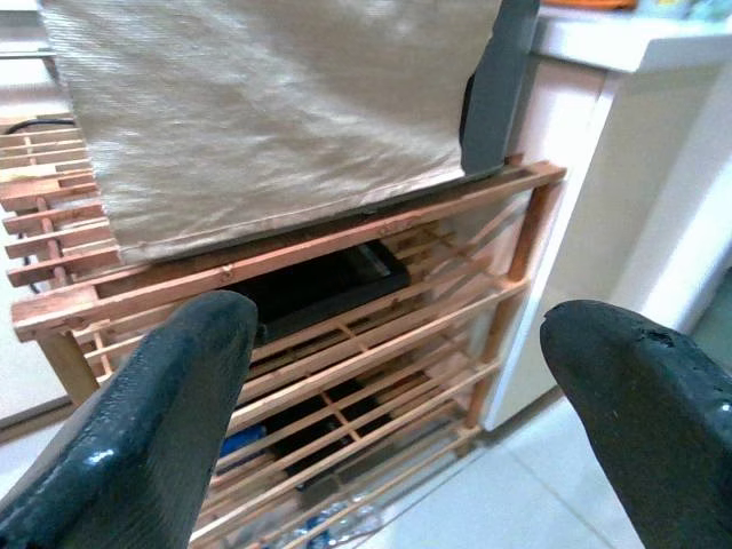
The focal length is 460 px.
Query: Is pixel x=524, y=339 out past 40 cm from the camera? Return a boolean.
Result: True
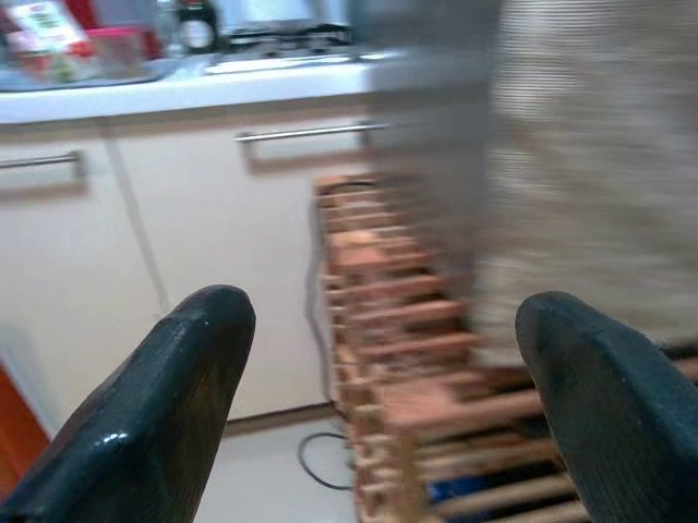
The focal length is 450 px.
Query: Is pixel x=677, y=179 out past 60 cm from the camera? Return a boolean.
Result: False
